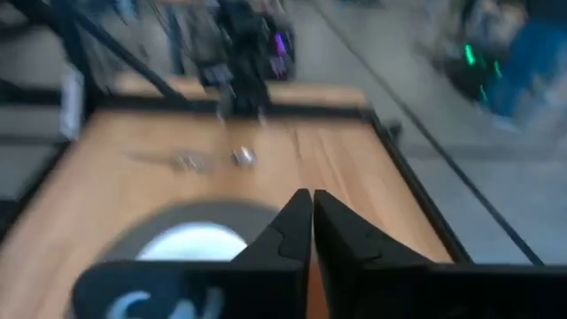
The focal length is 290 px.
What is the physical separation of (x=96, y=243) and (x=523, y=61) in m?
3.016

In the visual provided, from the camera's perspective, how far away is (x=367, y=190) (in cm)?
61.7

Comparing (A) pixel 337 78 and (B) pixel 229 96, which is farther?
(A) pixel 337 78

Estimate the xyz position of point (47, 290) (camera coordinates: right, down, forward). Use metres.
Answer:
(-0.313, 0.176, 0.379)

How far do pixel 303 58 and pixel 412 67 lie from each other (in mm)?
1414

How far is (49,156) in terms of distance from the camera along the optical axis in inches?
22.16

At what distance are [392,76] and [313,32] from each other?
111.8 cm

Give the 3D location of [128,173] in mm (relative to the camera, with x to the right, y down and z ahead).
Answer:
(-304, 31, 565)

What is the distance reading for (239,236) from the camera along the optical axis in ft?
1.581

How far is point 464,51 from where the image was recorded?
111.58 inches

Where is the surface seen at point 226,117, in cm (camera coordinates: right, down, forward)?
(-14.8, -10.6, 75.6)

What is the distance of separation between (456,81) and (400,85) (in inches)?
24.20

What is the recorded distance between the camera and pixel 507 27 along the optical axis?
8.708 ft

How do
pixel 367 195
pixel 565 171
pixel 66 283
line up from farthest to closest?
pixel 565 171, pixel 367 195, pixel 66 283

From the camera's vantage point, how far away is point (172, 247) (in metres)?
0.395

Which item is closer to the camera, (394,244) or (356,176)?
(394,244)

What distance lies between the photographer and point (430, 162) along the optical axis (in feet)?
6.656

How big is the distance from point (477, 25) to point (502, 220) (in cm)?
223.6

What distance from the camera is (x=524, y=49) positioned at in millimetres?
2260

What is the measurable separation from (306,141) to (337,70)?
2178mm

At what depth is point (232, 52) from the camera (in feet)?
1.786

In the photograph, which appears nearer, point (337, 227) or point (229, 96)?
point (337, 227)

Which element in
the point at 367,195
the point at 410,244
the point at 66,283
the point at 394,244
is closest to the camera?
the point at 394,244
